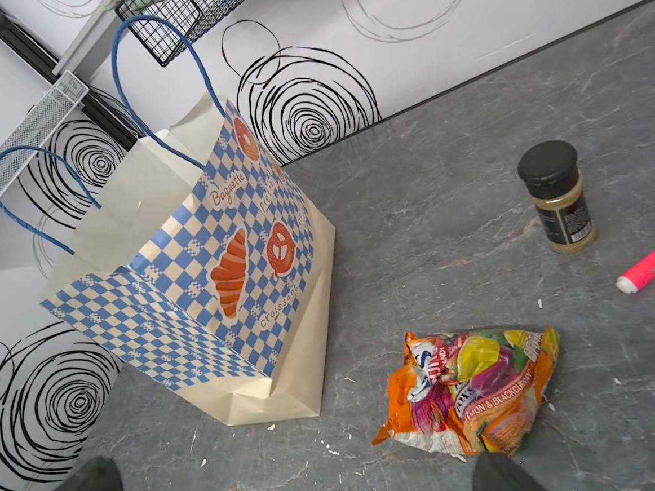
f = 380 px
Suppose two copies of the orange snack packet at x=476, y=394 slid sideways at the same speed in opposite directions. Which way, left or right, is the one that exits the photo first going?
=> right
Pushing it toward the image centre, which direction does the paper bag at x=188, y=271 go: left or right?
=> right
